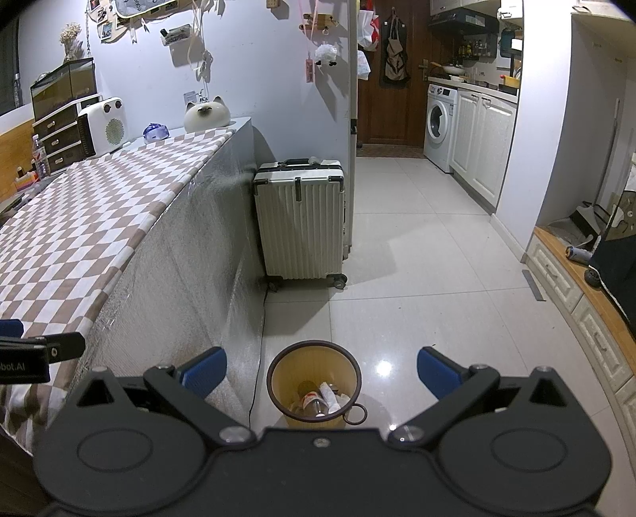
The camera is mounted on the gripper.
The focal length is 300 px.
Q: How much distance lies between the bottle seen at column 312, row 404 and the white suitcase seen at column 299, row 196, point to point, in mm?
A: about 718 millimeters
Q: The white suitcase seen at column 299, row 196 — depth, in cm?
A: about 106.7 centimeters
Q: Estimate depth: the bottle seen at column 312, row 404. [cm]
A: about 76.9 centimeters
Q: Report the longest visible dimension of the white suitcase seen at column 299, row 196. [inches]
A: about 20.2 inches
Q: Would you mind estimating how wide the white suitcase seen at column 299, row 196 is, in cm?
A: about 33.7 centimeters
